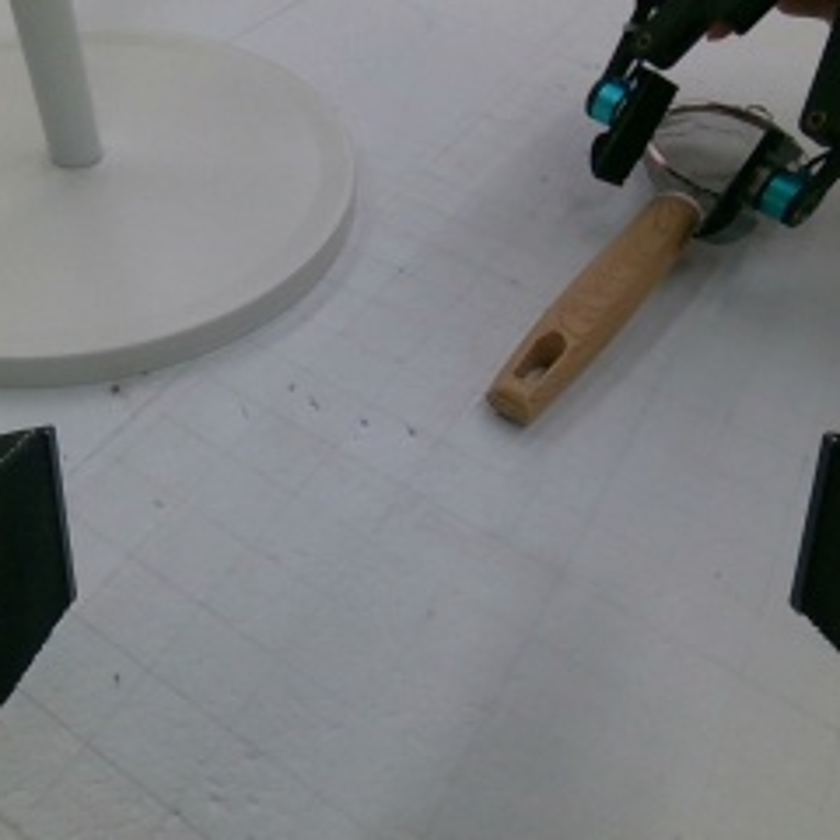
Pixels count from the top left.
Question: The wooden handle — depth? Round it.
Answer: 10 inches.

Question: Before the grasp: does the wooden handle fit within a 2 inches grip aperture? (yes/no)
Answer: Yes.

